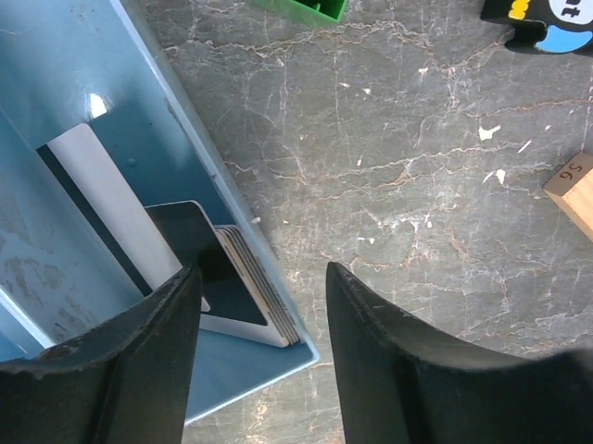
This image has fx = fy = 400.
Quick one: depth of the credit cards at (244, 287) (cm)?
14.5 centimetres.
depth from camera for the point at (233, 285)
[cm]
14.7 centimetres.
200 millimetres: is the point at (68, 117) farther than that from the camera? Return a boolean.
False
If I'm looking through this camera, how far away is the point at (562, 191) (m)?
0.206 metres.
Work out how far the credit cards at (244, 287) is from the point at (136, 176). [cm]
6.9 centimetres.
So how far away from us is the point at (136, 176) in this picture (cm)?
16.6 centimetres.
